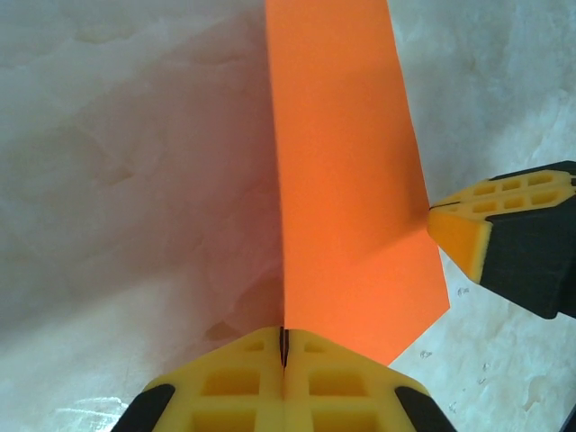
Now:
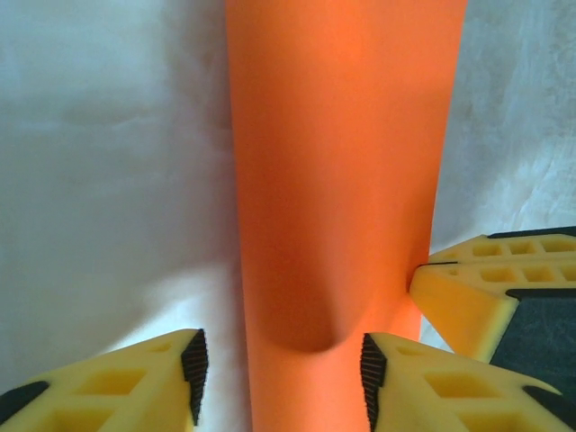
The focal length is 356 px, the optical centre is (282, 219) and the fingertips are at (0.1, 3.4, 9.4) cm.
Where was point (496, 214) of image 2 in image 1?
[508, 157]
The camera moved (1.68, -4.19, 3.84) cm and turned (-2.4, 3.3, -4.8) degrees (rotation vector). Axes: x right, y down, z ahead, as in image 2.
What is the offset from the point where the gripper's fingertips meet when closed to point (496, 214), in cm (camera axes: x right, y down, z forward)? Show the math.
In image 1: (508, 157)
Lens distortion: small
Corrected for the turn = (508, 157) rotated by (2.4, -3.3, 4.8) degrees = (486, 162)
Shift in y = 162 - 214 = -52 px
Pixels from centre = 162 - 219 = -57 px
Depth = (focal length * move down - pixels from centre * move ahead) / shift = (356 * (-4.19) - (-57) * 3.84) / (-52) = (-1491.64 - (-218.88)) / (-52) = -1272.76 / (-52) = 24.5 cm
Right of the camera ≈ 15.0 cm
Down from the camera ≈ -0.3 cm
From the fingertips = (right, down, depth) - fingertips = (15.0, -0.3, 24.5) - (0.1, 3.4, 9.4) = (14.9, -3.7, 15.1) cm
If I closed now, would that point be between the fingertips? no
